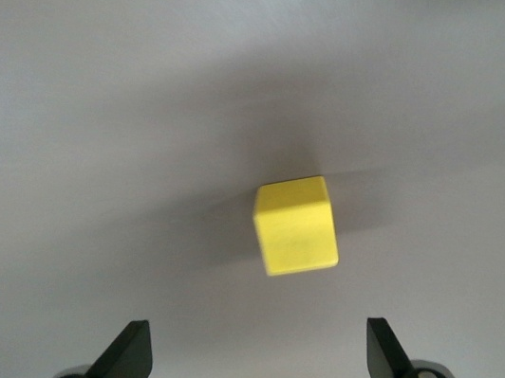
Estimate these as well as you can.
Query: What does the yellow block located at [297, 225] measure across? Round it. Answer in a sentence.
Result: Measured across, the yellow block located at [297, 225] comes to 5 centimeters.
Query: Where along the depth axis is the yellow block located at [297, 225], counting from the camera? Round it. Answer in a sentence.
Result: Along the camera's viewing axis, the yellow block located at [297, 225] is 24 centimeters out.
